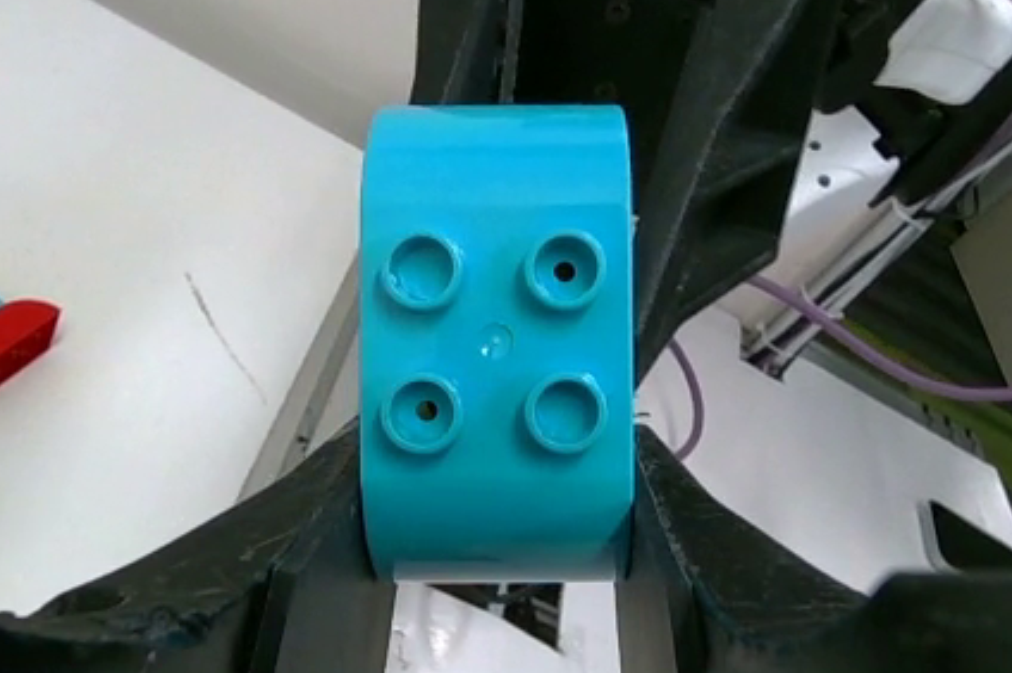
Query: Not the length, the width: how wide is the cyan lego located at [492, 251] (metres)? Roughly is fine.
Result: 0.03
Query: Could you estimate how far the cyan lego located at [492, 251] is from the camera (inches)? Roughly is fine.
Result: 4
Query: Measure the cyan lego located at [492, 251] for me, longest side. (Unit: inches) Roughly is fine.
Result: 2
